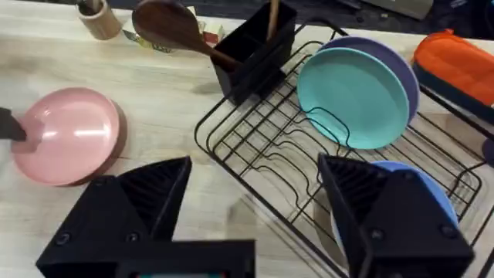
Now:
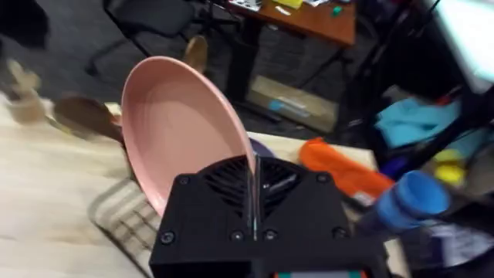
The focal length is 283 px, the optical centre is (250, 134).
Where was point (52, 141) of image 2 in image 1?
[136, 57]
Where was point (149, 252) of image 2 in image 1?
[252, 170]
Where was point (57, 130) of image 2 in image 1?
[138, 45]
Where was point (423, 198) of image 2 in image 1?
out of view
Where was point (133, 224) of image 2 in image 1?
[232, 142]
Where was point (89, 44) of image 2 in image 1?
out of view
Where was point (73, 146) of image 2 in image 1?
[157, 61]
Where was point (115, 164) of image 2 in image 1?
[202, 79]
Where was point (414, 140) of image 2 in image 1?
out of view
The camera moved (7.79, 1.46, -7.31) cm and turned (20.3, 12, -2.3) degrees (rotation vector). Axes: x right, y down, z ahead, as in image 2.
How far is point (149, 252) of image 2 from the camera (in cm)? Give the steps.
Match in image 1: (252, 170)
Lens distortion: small
Without the rotation = (252, 170) rotated by (-20.3, -12, 2.3) degrees = (184, 283)
Disparity in x = 184 − 149 = 35 px
Pixels from centre = 184 − 250 = -66 px
Depth = (focal length × move right − pixels from centre × move ahead) / disparity = (283 × 7.79 − (-66) × (-7.31)) / 35 = (2204.57 − 482.46) / 35 = 1722.11 / 35 = 49.2 cm
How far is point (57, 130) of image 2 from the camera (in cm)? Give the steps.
Match in image 1: (138, 45)
Lens distortion: small
Without the rotation = (138, 45) rotated by (-20.3, -12, 2.3) degrees = (72, 139)
Disparity in x = 72 − 57 = 15 px
Pixels from centre = 72 − 250 = -178 px
Depth = (focal length × move right − pixels from centre × move ahead) / disparity = (283 × 7.79 − (-178) × (-7.31)) / 15 = (2204.57 − 1301.18) / 15 = 903.39 / 15 = 60.2 cm
